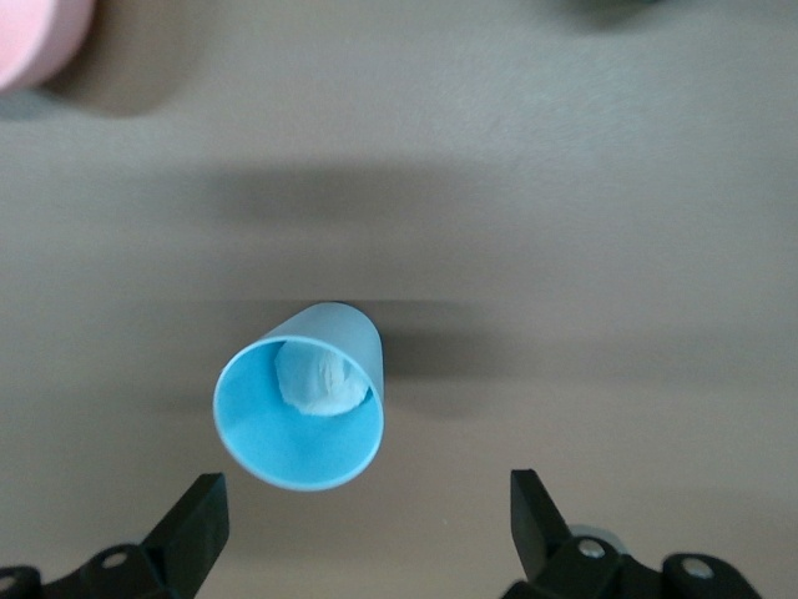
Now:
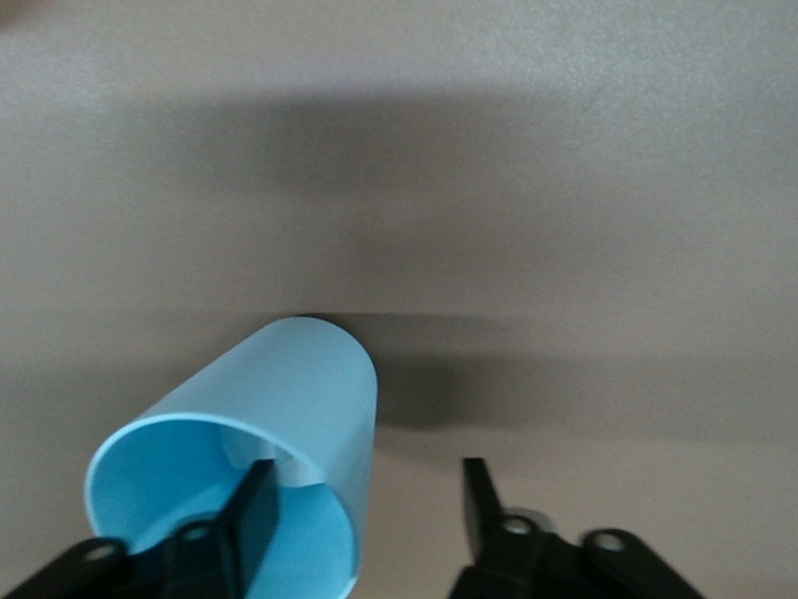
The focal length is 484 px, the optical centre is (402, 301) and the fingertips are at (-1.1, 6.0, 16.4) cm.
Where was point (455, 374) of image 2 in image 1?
[435, 341]
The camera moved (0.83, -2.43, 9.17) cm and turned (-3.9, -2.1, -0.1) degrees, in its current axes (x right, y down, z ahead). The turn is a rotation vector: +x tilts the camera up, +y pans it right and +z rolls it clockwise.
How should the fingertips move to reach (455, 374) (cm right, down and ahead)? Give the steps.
Same point in image 1: (435, 341)
Lens distortion: small
With the camera's turn undone = (435, 341) rotated by (3.9, 2.1, 0.1) degrees = (453, 308)
Parallax in y = 308 - 374 = -66 px
Pixels from centre = 308 - 301 = 7 px
Depth = (focal length × move down - pixels from centre × move ahead) / parallax = (484 × (-2.43) - 7 × 9.17) / (-66) = (-1176.12 - 64.19) / (-66) = -1240.31 / (-66) = 18.8 cm
Right of the camera = (x - centre x) × depth / focal length = (455 - 402) × 18.8 / 484 = 2.1 cm
Down from the camera = (y - centre y) × depth / focal length = (374 - 301) × 18.8 / 484 = 2.8 cm
Offset = (right, down, depth) - fingertips = (2.1, 2.8, 18.8) - (-1.1, 6.0, 16.4) = (3.2, -3.2, 2.4) cm
Between the fingers? no
